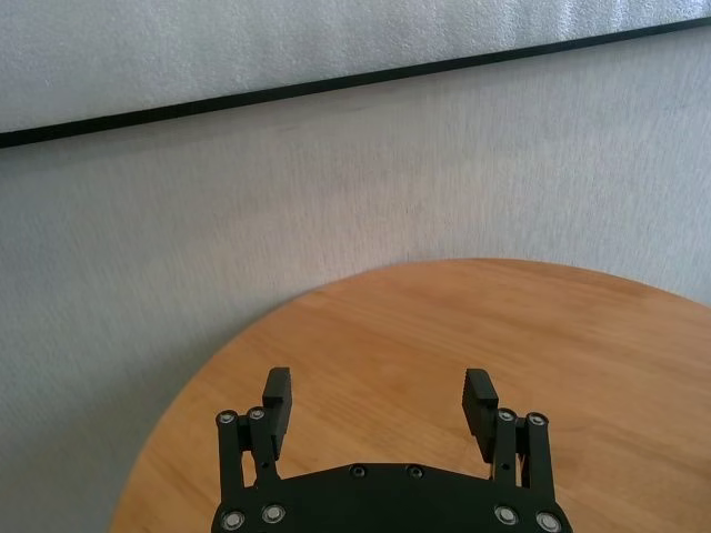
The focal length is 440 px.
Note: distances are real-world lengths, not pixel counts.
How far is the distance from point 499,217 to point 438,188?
12.8 cm

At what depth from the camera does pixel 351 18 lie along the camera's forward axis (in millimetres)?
422

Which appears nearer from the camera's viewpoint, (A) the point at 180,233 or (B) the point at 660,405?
(B) the point at 660,405

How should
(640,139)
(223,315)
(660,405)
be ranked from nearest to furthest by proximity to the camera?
1. (660,405)
2. (223,315)
3. (640,139)

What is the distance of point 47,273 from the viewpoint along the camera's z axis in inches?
16.98

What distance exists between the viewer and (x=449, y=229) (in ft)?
2.03

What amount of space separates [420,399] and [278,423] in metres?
0.26

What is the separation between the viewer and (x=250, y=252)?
1.678 feet

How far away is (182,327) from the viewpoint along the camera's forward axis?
516 millimetres

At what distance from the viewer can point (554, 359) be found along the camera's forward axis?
16.15 inches

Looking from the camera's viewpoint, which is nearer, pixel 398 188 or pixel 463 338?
pixel 463 338

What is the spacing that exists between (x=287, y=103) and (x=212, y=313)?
0.843 ft

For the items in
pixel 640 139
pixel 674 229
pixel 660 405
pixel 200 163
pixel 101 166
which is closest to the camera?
pixel 660 405

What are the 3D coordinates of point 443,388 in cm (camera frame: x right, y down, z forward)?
(8.5, 10.6, 39.5)

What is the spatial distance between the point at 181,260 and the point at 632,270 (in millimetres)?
832

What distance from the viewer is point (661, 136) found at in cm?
71.7

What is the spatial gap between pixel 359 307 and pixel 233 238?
166 mm

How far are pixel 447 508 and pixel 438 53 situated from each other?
480 millimetres

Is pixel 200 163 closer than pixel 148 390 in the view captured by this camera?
Yes

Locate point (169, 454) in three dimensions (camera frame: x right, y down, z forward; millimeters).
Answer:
(-152, 154, 363)

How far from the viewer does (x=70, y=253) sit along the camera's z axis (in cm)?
43.2

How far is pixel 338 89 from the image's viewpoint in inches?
17.45

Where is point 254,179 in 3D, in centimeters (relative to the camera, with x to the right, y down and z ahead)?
(-10.4, -10.0, 47.6)
